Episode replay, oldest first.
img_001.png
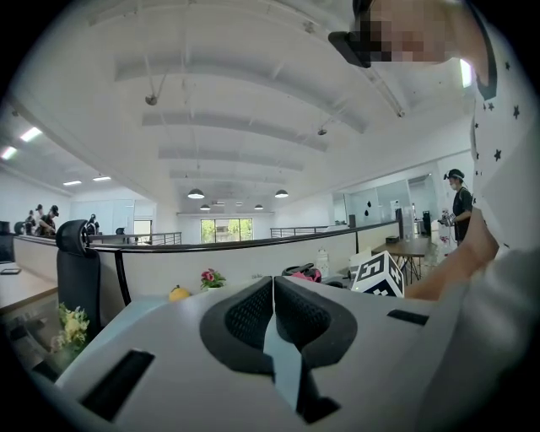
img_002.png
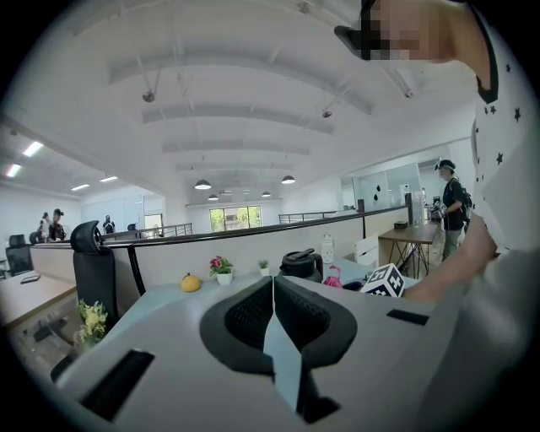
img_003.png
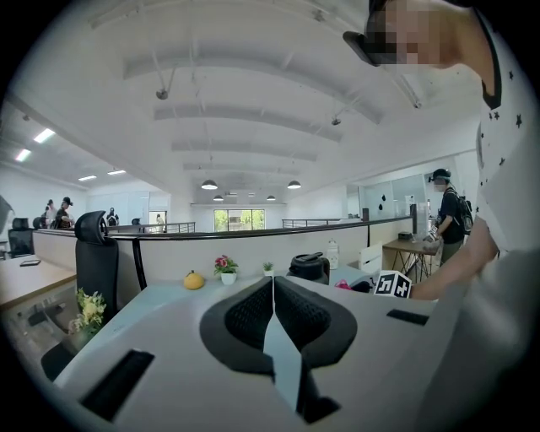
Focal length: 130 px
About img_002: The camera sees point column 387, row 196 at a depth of 3.67 m.
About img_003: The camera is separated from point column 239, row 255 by 0.68 m.
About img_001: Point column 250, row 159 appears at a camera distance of 4.46 m.
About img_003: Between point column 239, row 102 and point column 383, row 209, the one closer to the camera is point column 239, row 102.
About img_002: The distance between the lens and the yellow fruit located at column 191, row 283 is 0.51 m.
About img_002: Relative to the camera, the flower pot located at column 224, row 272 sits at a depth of 0.58 m.
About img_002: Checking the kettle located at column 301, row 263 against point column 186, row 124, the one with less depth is the kettle located at column 301, row 263.
